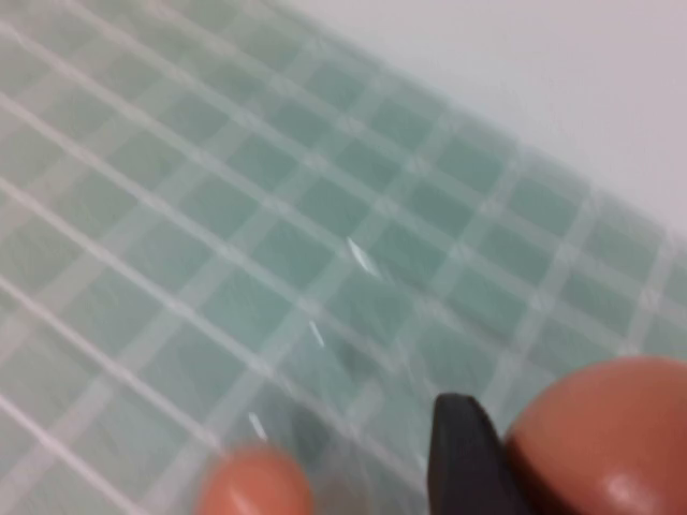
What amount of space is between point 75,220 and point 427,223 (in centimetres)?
19.4

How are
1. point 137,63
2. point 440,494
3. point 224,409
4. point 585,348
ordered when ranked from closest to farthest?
point 440,494, point 224,409, point 585,348, point 137,63

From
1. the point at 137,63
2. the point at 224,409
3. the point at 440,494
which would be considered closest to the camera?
the point at 440,494

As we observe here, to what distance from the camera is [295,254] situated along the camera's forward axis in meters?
0.35

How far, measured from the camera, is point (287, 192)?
37.5cm

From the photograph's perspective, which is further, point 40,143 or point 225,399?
point 40,143

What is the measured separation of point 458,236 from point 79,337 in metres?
0.21

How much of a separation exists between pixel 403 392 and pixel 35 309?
7.14 inches

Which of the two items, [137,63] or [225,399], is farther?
[137,63]

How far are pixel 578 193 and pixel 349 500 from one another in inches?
9.49

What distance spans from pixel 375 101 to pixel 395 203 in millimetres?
83

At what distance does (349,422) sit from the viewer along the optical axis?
0.31 metres

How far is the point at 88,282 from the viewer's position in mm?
326

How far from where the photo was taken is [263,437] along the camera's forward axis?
0.971 feet

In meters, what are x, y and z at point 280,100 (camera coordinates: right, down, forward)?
(-0.039, -0.109, 0.414)

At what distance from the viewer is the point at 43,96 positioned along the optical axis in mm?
389

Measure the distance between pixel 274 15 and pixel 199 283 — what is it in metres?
0.22

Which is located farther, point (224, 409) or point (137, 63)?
point (137, 63)

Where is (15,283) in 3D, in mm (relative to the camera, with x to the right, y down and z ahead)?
(-159, 6, 321)

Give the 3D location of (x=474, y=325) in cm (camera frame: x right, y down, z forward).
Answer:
(7.1, 2.9, 34.7)

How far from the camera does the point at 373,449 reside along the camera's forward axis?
301 millimetres

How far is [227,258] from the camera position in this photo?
346 mm

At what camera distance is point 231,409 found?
0.987ft
